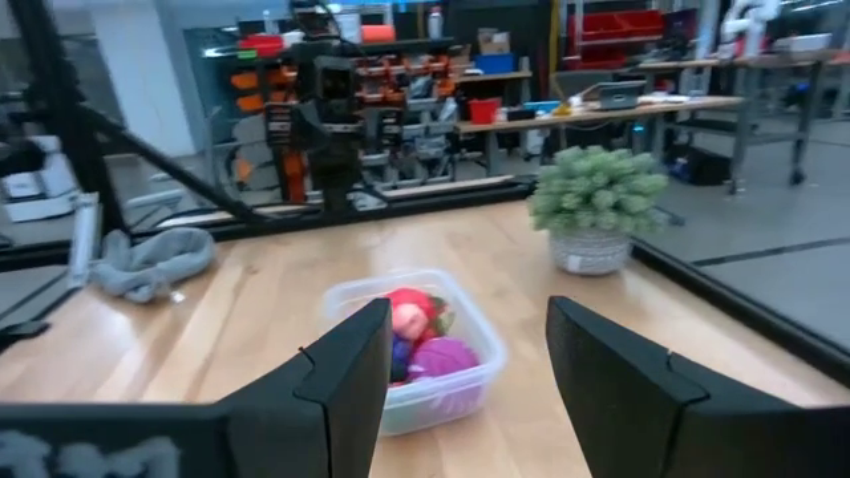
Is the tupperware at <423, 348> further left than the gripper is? Yes
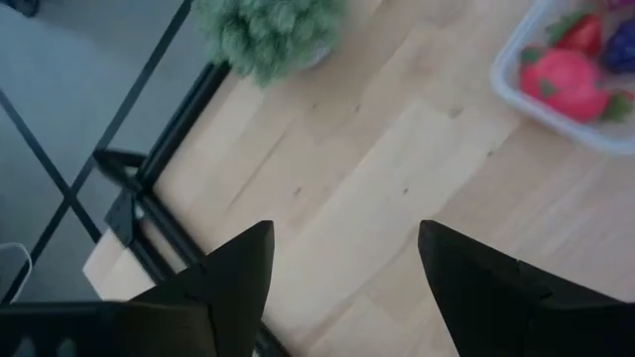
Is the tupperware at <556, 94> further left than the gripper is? No
